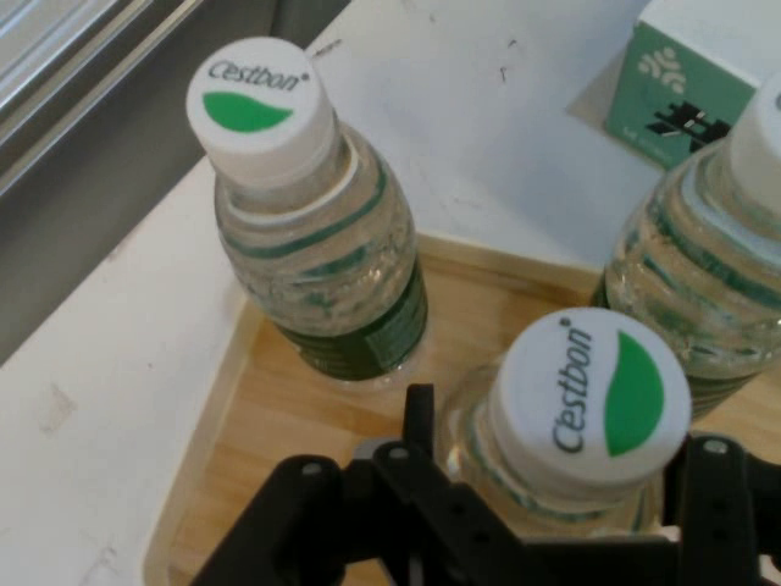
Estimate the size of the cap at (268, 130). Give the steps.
Actual span ≈ 3.6 cm
Endpoints: (226, 45), (293, 179)
Span in the image = √((293 - 226)² + (179 - 45)²) = 150 px
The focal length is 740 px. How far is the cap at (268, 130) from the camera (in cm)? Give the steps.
Depth = focal length × actual span / span in the image = 740 × 3.6 / 150 = 17.8 cm
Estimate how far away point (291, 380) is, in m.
0.347
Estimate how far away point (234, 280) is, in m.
0.371
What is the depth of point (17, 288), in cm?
56.8
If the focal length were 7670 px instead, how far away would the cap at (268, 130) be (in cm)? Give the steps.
Depth = focal length × actual span / span in the image = 7670 × 3.6 / 150 = 184.1 cm
